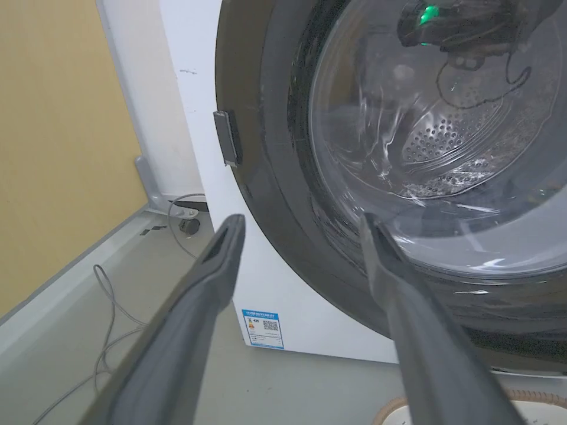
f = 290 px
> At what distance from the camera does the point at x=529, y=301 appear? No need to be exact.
It's 32 centimeters away.
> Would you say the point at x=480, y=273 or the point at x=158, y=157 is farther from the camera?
Farther: the point at x=158, y=157
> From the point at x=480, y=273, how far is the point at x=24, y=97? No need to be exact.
I get 97 centimeters.
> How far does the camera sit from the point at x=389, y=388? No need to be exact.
I'd say 50 centimeters.
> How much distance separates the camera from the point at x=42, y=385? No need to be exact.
I'd estimate 61 centimeters.
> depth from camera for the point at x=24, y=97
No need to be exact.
Its depth is about 67 centimeters.
